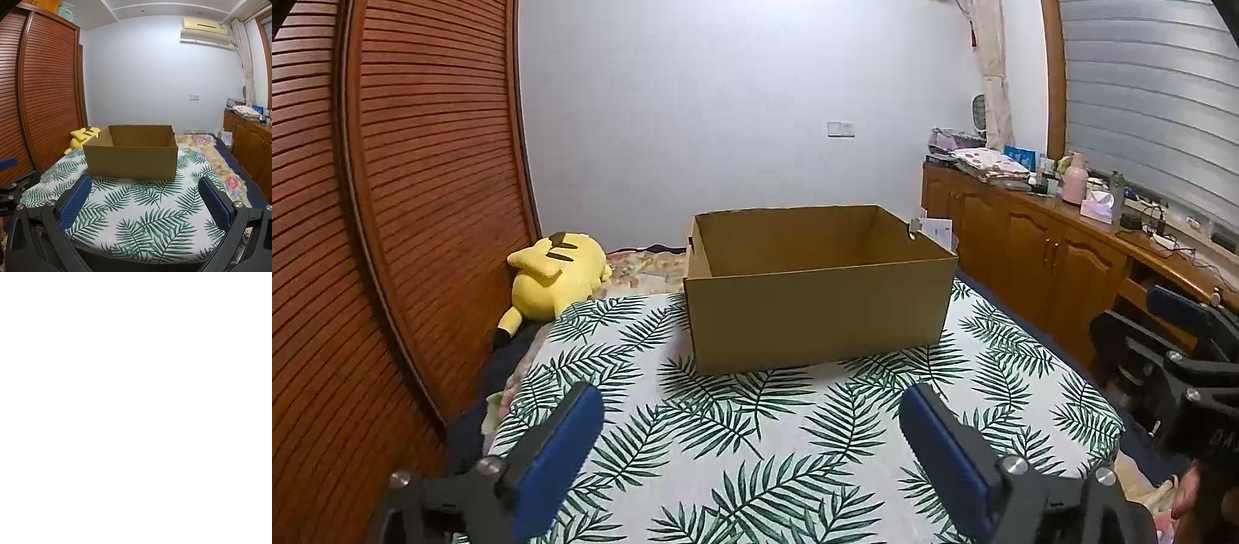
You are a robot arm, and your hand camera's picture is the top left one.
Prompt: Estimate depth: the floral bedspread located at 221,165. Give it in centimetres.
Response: about 83.1 cm

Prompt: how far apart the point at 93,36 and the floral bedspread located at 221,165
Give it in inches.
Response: about 110.4 in

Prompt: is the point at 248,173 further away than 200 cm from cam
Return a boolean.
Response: false

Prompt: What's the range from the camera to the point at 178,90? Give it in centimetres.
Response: about 195.6 cm

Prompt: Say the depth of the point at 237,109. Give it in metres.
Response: about 1.394 m

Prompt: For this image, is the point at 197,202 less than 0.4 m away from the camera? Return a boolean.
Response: true

